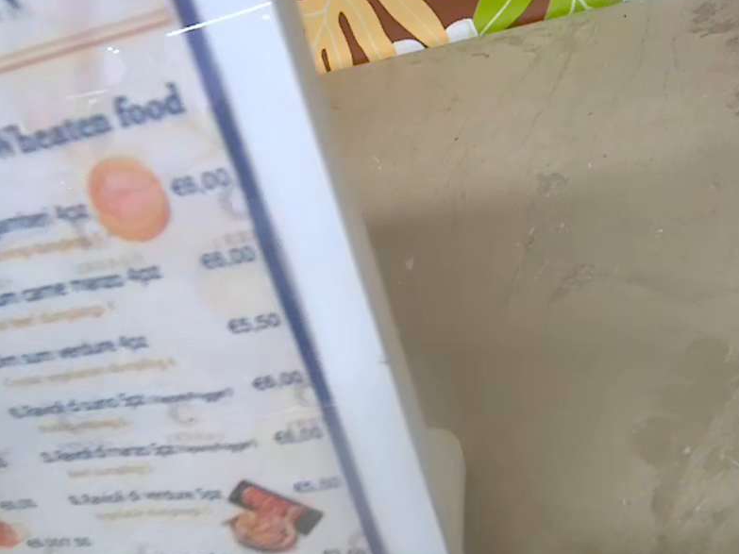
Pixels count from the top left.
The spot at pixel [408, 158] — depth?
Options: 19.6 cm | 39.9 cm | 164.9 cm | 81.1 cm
39.9 cm
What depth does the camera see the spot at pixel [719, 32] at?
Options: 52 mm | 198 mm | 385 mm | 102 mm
385 mm
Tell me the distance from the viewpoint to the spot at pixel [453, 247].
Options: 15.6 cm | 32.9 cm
32.9 cm
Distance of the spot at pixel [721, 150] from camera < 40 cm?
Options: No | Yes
Yes
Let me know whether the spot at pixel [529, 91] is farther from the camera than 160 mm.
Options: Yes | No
Yes
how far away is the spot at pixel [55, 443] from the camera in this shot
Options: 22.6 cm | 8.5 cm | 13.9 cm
13.9 cm
